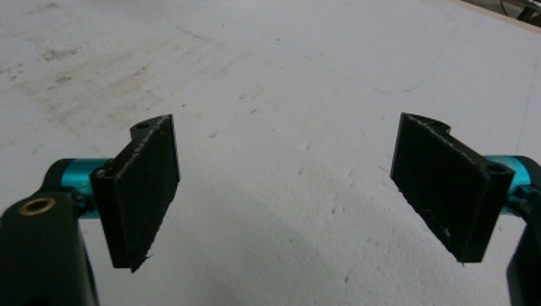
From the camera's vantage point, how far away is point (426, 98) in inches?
8.71

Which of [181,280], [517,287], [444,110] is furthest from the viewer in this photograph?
[444,110]

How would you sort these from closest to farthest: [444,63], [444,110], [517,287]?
[517,287], [444,110], [444,63]

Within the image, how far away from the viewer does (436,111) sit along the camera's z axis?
0.700ft

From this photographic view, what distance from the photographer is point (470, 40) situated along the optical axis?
0.284 metres

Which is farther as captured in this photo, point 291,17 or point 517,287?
point 291,17

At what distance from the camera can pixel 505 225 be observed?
0.525 ft

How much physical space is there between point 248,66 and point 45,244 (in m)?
0.186

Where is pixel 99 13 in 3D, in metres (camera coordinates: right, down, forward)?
(-0.143, -0.116, 0.247)

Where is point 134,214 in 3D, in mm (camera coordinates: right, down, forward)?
(-36, 16, 79)

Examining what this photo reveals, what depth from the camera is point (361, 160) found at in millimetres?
178

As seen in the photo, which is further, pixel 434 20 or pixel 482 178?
pixel 434 20

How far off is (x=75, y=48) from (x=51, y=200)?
19.4cm

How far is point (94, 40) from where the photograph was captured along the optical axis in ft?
0.731

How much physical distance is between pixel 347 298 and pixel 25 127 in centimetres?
18.9

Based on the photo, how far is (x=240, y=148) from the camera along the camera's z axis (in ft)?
0.571

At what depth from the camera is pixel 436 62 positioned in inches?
10.00

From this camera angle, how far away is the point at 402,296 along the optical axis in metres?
0.133

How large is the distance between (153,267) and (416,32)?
28.8 cm

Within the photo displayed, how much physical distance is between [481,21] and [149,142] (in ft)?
1.165

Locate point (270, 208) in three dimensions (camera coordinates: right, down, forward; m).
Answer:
(0.000, 0.028, 0.152)

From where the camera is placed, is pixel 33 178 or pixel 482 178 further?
pixel 33 178

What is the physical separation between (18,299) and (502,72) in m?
0.324
